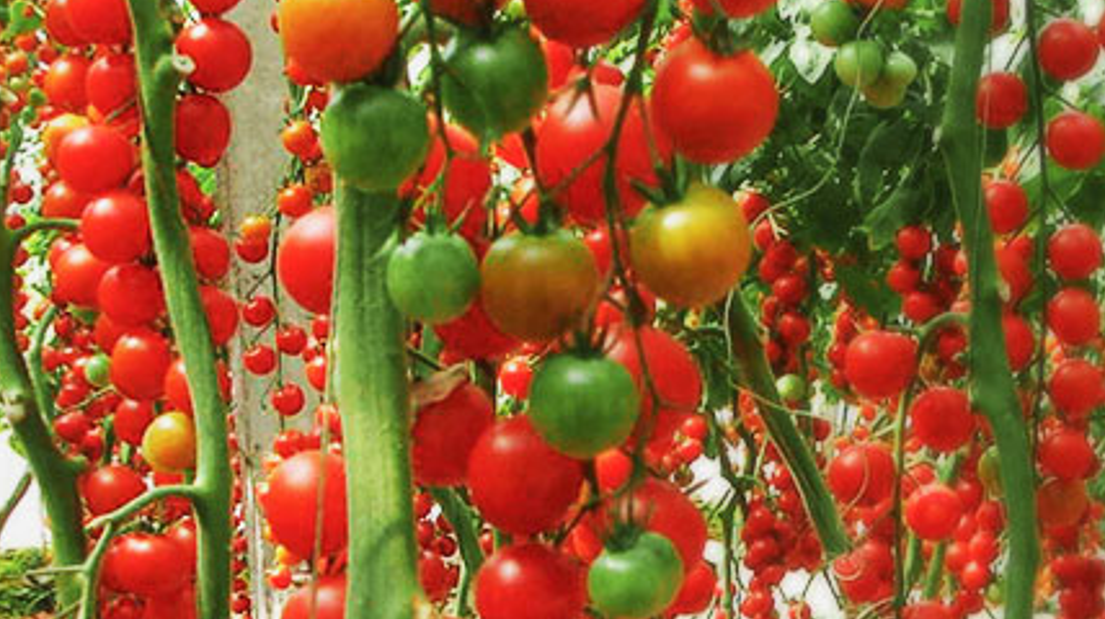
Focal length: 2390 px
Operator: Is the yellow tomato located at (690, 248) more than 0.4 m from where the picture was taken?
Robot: yep
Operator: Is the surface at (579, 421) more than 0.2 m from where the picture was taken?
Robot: yep
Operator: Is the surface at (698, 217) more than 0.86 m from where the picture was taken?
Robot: nope
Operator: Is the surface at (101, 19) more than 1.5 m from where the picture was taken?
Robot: nope
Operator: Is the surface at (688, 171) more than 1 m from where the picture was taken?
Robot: nope
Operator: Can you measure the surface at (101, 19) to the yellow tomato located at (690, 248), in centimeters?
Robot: 24.6
